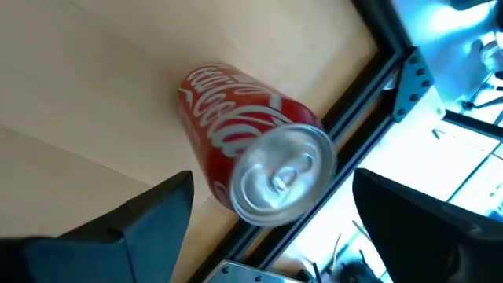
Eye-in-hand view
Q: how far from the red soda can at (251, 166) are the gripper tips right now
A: Roughly 0.013 m.
